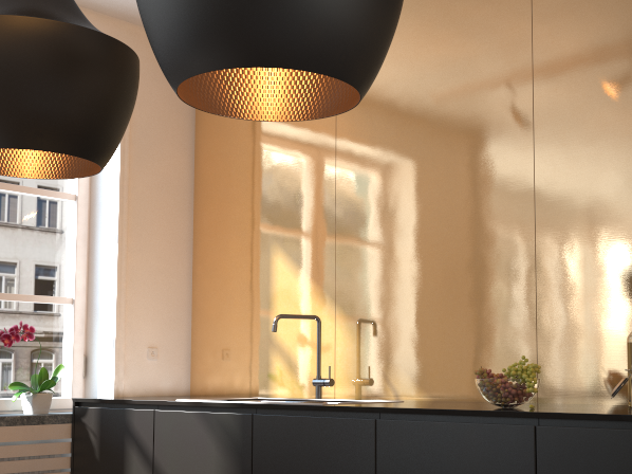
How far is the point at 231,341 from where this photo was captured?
4792 mm

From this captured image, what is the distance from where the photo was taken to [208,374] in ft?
16.1

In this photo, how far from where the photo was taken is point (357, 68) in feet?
4.40

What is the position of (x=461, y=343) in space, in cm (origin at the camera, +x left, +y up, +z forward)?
(-60, -44, 378)

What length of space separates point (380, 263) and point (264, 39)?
2.92 m

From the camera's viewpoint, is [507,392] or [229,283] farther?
[229,283]

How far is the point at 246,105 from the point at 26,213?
52307 mm

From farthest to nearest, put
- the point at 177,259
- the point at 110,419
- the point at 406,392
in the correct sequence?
the point at 177,259 > the point at 110,419 > the point at 406,392

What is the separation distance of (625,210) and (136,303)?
2546 millimetres

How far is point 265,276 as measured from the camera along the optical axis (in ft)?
15.3

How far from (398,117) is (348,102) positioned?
269 centimetres

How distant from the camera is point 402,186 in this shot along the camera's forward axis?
4.10 metres

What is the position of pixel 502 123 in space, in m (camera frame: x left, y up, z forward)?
(-0.75, 0.46, 3.76)

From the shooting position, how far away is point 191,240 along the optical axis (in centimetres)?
510

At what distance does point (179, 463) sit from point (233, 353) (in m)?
0.98

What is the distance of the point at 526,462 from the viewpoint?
8.88 ft

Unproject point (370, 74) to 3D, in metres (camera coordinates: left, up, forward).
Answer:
(-0.08, 0.24, 1.38)

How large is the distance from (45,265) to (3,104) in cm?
5174

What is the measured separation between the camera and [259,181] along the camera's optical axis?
477 cm

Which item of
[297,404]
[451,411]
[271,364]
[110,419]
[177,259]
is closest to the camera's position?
[451,411]

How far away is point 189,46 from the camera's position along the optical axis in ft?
4.28

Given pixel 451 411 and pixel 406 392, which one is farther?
pixel 406 392

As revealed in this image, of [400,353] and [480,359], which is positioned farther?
[400,353]
